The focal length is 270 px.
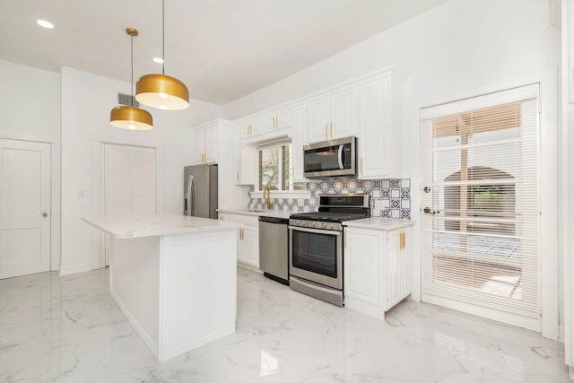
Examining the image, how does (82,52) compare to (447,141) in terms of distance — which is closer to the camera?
(447,141)

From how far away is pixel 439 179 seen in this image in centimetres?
285

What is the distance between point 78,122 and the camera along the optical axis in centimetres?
427

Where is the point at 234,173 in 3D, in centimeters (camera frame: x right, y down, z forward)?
(-97, -33, 504)

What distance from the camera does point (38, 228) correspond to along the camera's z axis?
421cm

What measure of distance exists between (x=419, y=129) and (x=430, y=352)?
6.99 ft

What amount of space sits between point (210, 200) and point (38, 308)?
253 cm

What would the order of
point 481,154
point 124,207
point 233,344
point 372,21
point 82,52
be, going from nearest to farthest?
point 233,344 → point 481,154 → point 372,21 → point 82,52 → point 124,207

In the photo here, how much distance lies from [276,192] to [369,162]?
1939mm

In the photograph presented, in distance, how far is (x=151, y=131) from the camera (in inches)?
198

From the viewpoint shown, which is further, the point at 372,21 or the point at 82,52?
the point at 82,52

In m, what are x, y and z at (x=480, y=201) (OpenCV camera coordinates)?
(1.84, 0.09, 2.59)

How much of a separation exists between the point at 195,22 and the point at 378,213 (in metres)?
3.02

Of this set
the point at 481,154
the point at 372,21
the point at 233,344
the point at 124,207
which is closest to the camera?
the point at 233,344

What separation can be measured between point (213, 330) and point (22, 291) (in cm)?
291

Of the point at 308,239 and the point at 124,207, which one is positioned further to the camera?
the point at 124,207

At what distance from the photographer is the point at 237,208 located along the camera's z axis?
507 cm

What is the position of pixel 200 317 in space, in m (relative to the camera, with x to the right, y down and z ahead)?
(-0.68, 0.99, 2.14)

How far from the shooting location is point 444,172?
2.82 meters

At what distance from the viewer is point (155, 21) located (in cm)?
303

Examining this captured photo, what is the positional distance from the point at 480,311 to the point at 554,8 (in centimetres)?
260

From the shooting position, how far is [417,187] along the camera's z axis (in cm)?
296

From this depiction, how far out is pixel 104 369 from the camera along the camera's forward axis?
1.84m
